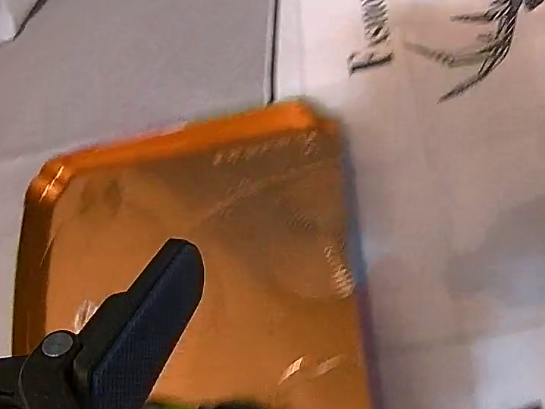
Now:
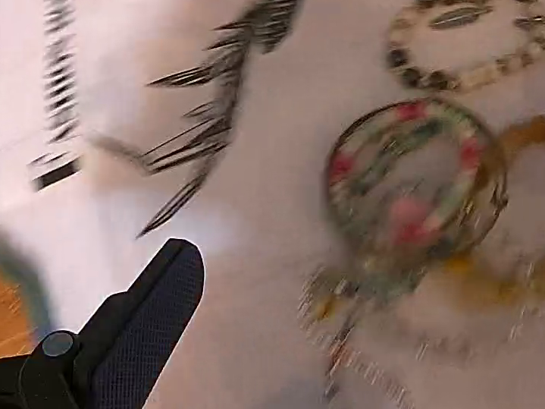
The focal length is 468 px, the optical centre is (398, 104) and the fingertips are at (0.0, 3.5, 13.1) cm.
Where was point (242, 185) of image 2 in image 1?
[514, 76]
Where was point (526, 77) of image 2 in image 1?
out of view
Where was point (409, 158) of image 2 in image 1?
out of view
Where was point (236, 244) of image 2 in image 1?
[508, 108]
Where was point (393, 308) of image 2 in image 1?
out of view
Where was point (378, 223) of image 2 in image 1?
out of view
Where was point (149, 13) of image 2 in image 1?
out of view
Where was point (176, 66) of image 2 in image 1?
[468, 11]
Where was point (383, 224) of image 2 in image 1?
out of view
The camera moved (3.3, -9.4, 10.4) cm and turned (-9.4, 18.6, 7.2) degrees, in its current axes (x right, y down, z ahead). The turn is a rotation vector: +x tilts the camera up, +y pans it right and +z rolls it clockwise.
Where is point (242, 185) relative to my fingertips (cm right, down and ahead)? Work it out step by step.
Match in image 1: (514, 76)
Lens distortion: small
Without the rotation = (514, 76) rotated by (9.4, -18.6, -7.2) degrees = (351, -6)
Disparity in y = -6 - 185 = -191 px
Pixels from centre = -6 - 104 = -110 px
Depth = (focal length * move down - pixels from centre * move ahead) / disparity = (468 * (-9.4) - (-110) * 10.4) / (-191) = (-4399.2 - (-1144)) / (-191) = -3255.2 / (-191) = 17.0 cm
Right of the camera ~ -6.0 cm
Down from the camera ~ 3.1 cm
From the fingertips = (right, down, depth) - fingertips = (-6.0, 3.1, 17.0) - (0.0, 3.5, 13.1) = (-6.0, -0.4, 3.9) cm
Between the fingers? no
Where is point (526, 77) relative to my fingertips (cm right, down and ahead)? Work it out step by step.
Match in image 1: out of view, so can't triangulate
Depth by eye ~ 18.8 cm
Right of the camera ~ 5.3 cm
Down from the camera ~ -1.1 cm
From the fingertips = (right, down, depth) - fingertips = (5.3, -1.1, 18.8) - (0.0, 3.5, 13.1) = (5.3, -4.6, 5.7) cm
Between the fingers? no
